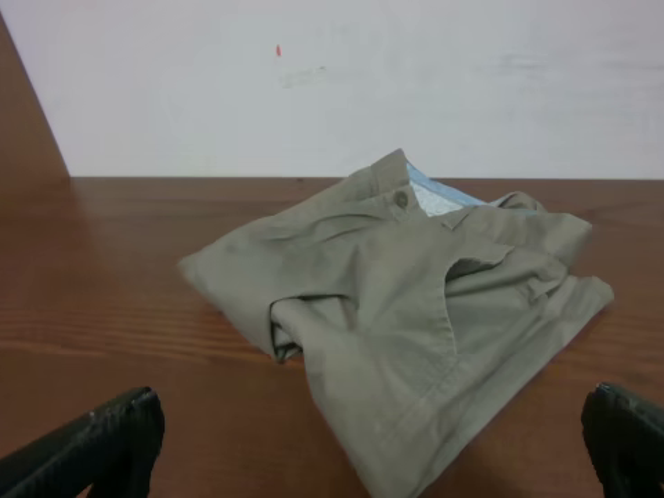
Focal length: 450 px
Prompt: How far is the grey shorts seen at [403, 278] beyond where the jaws currently end, along the gripper axis (centimetres)? Round it.
Response: 22

Prompt: distance left right from fingers to the grey shorts seen at [403, 278] (centimetres)? Round it. Use signs: + is left.
Response: -2

